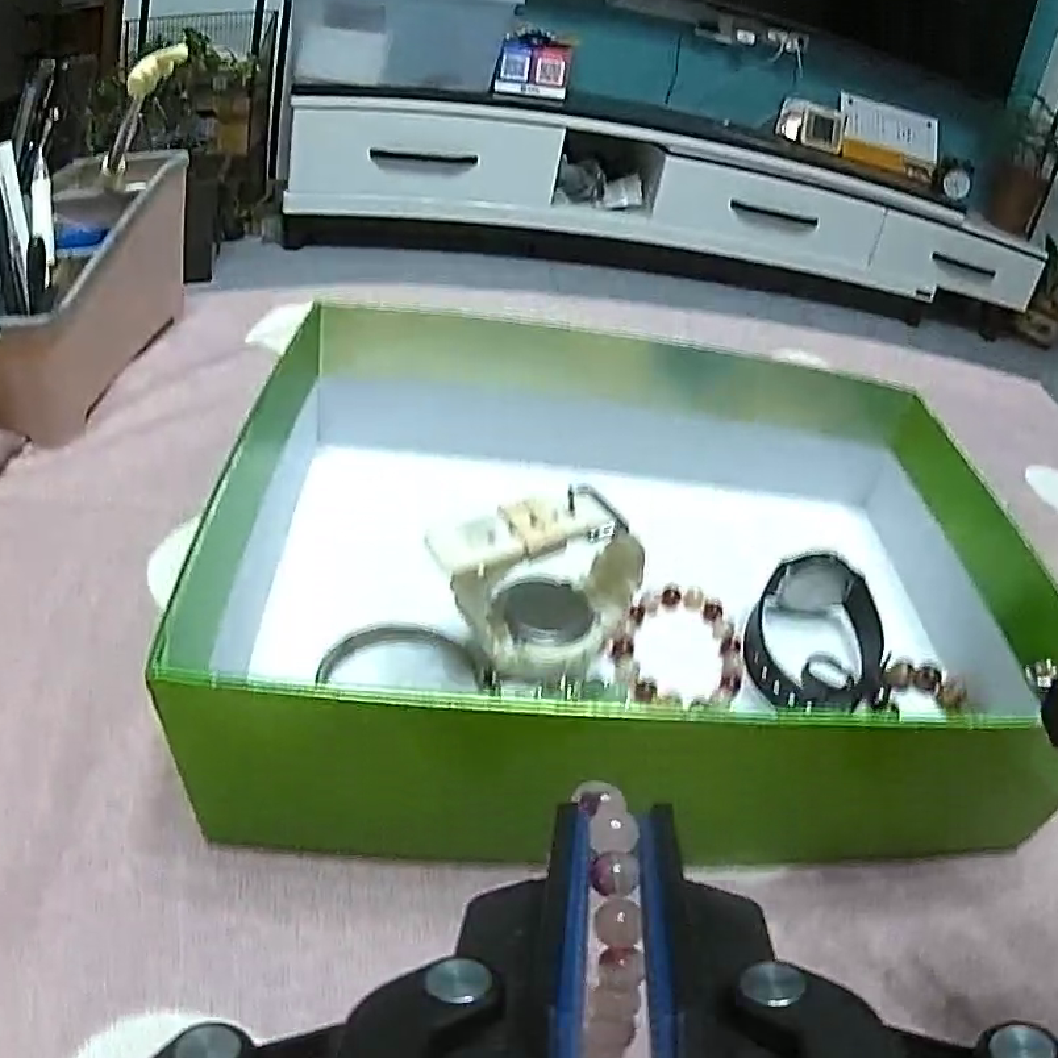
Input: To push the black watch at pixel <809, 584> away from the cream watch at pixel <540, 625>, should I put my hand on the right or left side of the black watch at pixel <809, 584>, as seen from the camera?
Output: Left.
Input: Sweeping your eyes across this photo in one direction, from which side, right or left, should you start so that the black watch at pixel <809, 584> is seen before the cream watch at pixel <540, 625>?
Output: Right.
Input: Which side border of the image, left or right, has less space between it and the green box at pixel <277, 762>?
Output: Left.
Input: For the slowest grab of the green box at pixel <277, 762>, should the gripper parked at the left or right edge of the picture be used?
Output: Right.
